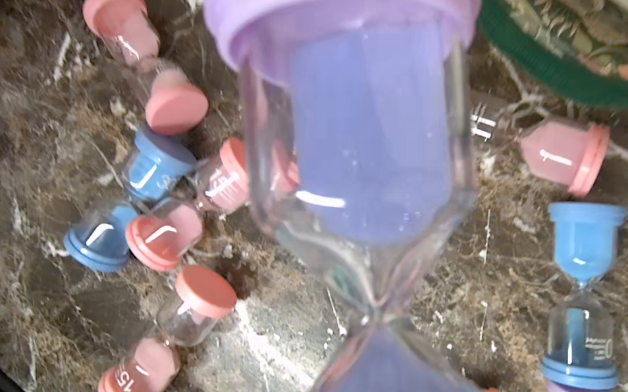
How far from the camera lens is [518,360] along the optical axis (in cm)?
27.1

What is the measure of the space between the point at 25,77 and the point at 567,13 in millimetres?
445

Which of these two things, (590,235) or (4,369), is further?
(4,369)

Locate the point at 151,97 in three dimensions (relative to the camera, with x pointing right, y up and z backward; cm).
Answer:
(-11.4, 6.7, -35.8)

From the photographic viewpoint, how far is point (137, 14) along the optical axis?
0.377 metres

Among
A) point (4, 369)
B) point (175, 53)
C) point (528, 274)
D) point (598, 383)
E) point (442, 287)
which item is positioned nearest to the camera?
point (598, 383)

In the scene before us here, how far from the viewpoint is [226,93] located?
1.212 feet

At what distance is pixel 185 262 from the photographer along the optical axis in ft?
1.221

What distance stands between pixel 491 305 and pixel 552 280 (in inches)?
1.70

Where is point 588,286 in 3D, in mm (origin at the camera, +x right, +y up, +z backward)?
(172, -53, -250)

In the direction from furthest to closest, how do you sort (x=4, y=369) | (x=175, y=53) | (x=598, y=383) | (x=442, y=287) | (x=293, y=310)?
(x=4, y=369), (x=175, y=53), (x=293, y=310), (x=442, y=287), (x=598, y=383)

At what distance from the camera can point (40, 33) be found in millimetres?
443

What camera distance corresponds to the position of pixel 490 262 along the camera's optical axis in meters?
0.283

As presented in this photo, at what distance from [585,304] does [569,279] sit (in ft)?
0.086

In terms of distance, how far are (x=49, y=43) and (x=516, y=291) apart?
43.2 centimetres

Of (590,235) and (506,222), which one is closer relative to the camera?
(590,235)

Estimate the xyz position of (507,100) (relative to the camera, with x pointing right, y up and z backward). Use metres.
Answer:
(0.134, 0.061, -0.287)

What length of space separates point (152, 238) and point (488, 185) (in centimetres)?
23.8

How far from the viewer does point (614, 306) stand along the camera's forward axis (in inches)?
9.90

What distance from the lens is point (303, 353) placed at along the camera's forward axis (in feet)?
1.077

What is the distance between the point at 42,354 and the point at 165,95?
0.785 feet

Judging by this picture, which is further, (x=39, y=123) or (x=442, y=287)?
(x=39, y=123)

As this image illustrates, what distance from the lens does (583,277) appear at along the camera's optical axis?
0.789ft
